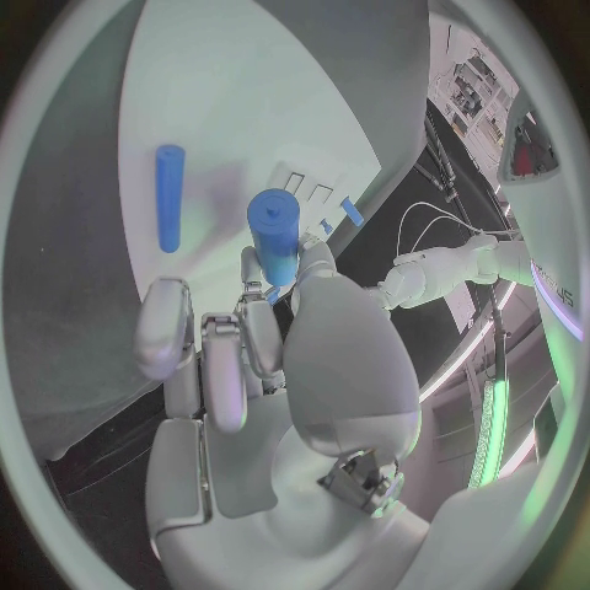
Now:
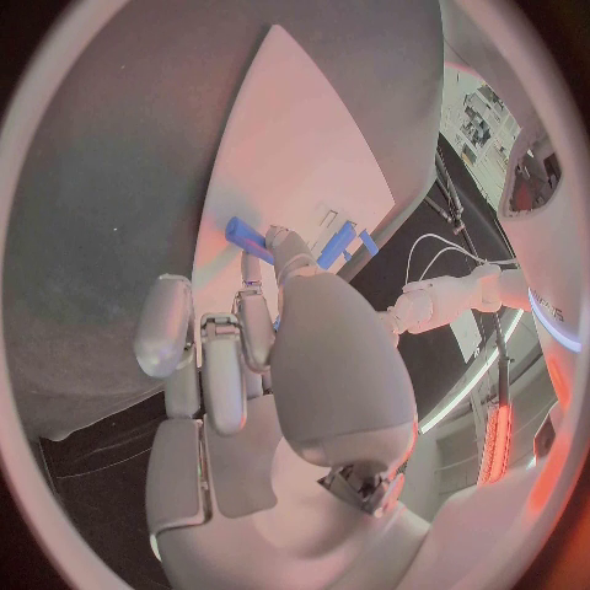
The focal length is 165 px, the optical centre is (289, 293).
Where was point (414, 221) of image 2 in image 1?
[403, 190]
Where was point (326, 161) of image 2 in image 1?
[278, 112]
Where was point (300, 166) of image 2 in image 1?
[239, 122]
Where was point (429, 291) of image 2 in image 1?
[422, 264]
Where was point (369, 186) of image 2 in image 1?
[347, 146]
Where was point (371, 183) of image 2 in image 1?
[350, 143]
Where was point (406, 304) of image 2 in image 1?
[397, 278]
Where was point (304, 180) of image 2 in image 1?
[249, 140]
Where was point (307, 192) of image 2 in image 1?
[259, 156]
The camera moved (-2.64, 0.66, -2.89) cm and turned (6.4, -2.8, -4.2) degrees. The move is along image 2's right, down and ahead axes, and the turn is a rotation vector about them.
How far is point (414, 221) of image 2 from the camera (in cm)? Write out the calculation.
In image 1: (403, 190)
Lens distortion: too large to triangulate
Depth by eye ≈ 60.2 cm
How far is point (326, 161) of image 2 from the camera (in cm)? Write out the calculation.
In image 1: (278, 112)
Lens distortion: too large to triangulate
Depth by eye ≈ 11.6 cm
